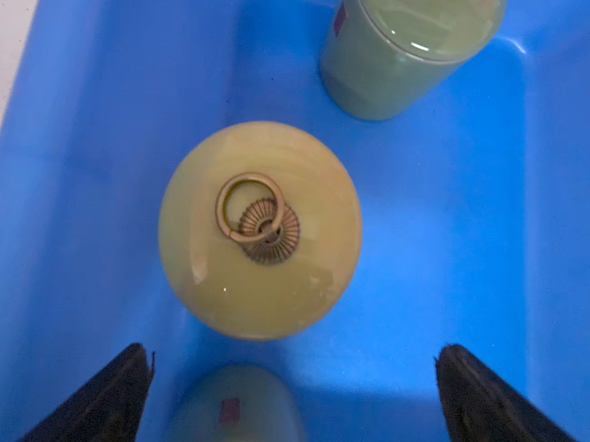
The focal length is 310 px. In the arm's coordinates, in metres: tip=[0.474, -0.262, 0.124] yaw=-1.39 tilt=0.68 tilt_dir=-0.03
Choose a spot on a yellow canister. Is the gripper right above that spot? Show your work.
Yellow canister: at (260, 228)
Spot straight below the gripper: (285, 345)
Error right in the picture ≈ -0.010 m
Error up in the picture ≈ 0.039 m
Picture right, in the arm's axes = (cos(yaw), sin(yaw)) = (cos(-1.39), sin(-1.39)) = (0.180, -0.984)
Picture up, in the arm's axes = (-sin(yaw), cos(yaw)) = (0.984, 0.180)
Move = error right × picture right + error up × picture up = -0.010 × (0.180, -0.984) + 0.039 × (0.984, 0.180) = (0.037, 0.017) m
Target = tip + move = (0.474, -0.262) + (0.037, 0.017) = (0.511, -0.245) m
Length of the move = √(0.037² + 0.017²) = 0.041 m
Lined up (within 0.02 m)? 0.041 ≥ 0.02, so no
